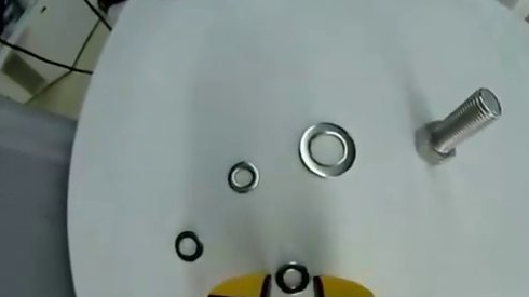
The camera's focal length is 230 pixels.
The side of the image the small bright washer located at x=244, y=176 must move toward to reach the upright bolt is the right.
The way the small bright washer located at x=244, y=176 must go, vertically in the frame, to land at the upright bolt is up.
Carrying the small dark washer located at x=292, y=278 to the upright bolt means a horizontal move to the right in the frame.
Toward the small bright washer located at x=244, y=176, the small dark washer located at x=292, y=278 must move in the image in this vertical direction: up.
